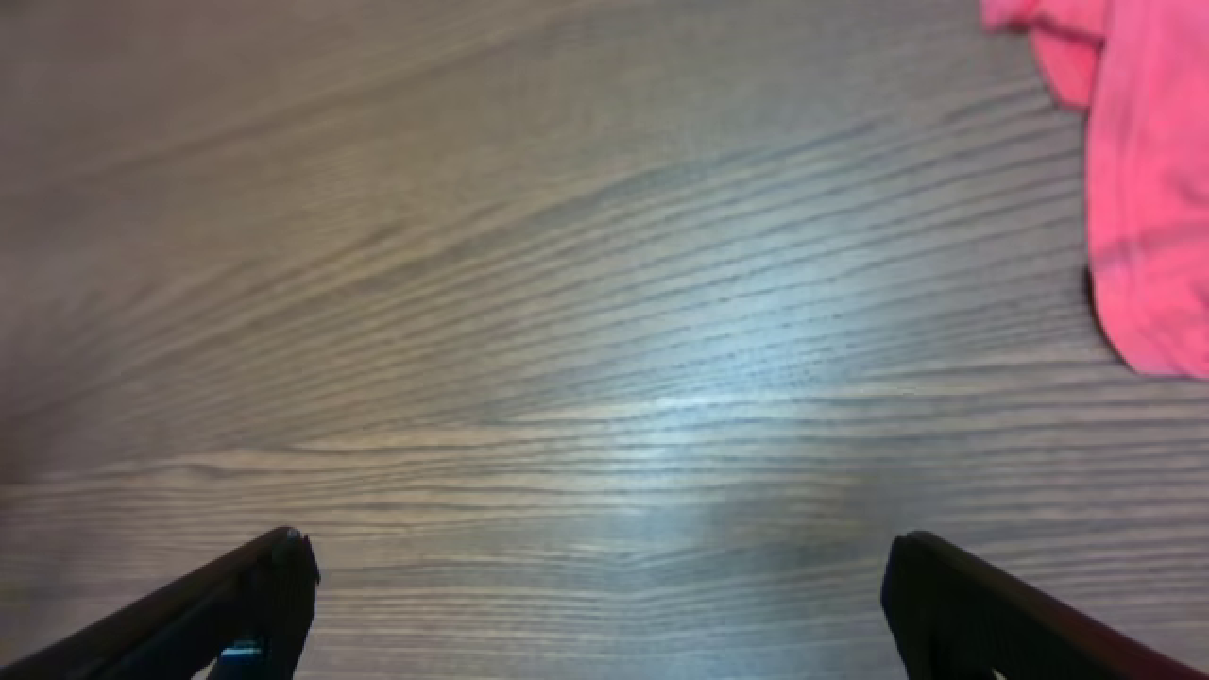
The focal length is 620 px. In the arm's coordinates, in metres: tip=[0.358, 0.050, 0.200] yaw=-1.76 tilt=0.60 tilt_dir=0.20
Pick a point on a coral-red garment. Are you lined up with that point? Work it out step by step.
Coral-red garment: at (1123, 48)
Going straight down, the gripper lands at: (709, 459)
Gap right in the picture ≈ 0.176 m
Gap up in the picture ≈ 0.176 m
Picture right, in the arm's axes = (cos(yaw), sin(yaw)) = (cos(-1.76), sin(-1.76)) = (-0.188, -0.982)
Picture up, in the arm's axes = (-sin(yaw), cos(yaw)) = (0.982, -0.188)
Move = gap right × picture right + gap up × picture up = 0.176 × (-0.188, -0.982) + 0.176 × (0.982, -0.188) = (0.140, -0.206) m
New position = tip + move = (0.358, 0.050) + (0.140, -0.206) = (0.498, -0.156) m
Distance to move = √(0.140² + (-0.206)²) = 0.249 m
Lined up (within 0.02 m)? 0.249 ≥ 0.02, so no
